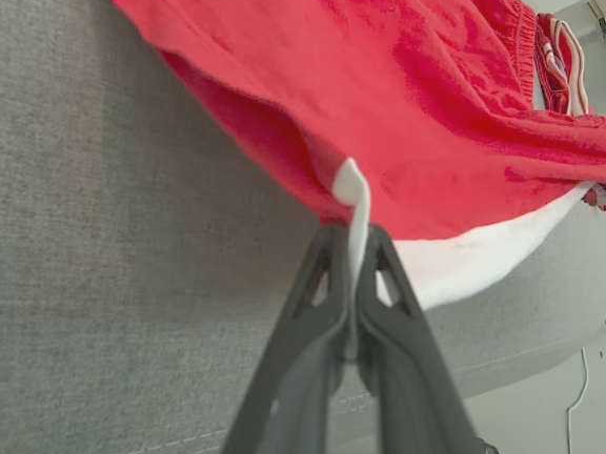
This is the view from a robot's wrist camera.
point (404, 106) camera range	9.6 inches
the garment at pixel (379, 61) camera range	9.6 inches
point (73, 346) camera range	5.7 inches
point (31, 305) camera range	5.5 inches
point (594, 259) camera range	21.6 inches
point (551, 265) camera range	17.4 inches
